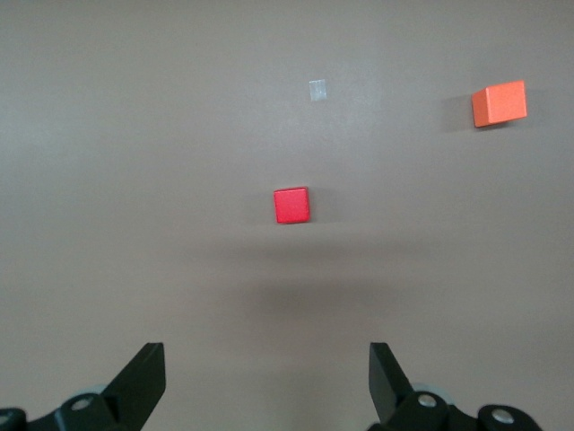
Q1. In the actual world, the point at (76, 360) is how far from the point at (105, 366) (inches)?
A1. 2.2 in

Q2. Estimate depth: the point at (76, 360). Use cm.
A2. 64.0 cm

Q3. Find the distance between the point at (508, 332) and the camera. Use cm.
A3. 55.4 cm

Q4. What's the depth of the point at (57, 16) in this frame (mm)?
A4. 555 mm

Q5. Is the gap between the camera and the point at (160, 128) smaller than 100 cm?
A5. Yes

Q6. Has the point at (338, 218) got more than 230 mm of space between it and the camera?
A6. Yes

